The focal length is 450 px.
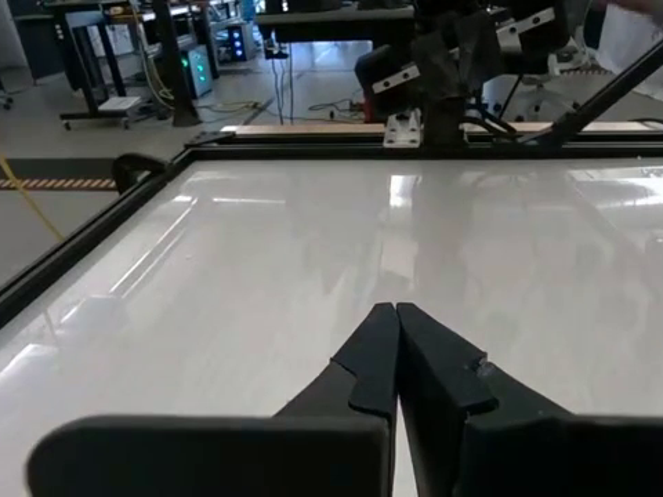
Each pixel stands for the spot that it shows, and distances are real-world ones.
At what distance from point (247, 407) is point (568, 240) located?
32.0cm

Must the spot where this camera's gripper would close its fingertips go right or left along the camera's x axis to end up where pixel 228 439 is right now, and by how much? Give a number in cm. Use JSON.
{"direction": "left", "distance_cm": 2.4}

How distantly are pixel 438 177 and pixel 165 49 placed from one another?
148.97 inches

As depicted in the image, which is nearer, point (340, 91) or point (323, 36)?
point (323, 36)

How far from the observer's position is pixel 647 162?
1.786 ft

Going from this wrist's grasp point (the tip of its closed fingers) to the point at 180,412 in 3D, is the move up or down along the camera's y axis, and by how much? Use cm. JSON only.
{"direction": "down", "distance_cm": 8.1}

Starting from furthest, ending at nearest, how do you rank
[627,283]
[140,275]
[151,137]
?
[151,137] → [140,275] → [627,283]

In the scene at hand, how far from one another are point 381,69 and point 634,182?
327 mm

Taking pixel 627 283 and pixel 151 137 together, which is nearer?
pixel 627 283

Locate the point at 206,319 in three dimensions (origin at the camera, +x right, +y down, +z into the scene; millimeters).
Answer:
(-97, 55, 353)

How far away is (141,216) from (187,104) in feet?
11.72

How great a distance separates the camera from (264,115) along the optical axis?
11.776 feet

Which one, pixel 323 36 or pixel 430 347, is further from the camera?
pixel 323 36

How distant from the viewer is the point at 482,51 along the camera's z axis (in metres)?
0.39

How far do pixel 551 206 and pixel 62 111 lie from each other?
498.5cm

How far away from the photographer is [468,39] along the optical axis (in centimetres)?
38.8

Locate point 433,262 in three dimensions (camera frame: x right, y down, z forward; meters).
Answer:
(0.090, 0.013, 0.393)

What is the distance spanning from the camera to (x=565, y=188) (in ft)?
1.64

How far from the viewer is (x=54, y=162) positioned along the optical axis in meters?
3.19

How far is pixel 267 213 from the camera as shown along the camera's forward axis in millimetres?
501

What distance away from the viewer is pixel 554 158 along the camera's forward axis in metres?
0.58

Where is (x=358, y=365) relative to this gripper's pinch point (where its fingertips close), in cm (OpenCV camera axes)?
(-1.2, -0.1, -3.6)

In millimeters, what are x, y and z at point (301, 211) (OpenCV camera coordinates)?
(-32, -40, 498)

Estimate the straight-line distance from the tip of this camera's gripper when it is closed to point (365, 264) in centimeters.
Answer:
29.1

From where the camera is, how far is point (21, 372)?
12.59 inches

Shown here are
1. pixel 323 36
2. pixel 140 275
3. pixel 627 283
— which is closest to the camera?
pixel 627 283

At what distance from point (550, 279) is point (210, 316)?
277mm
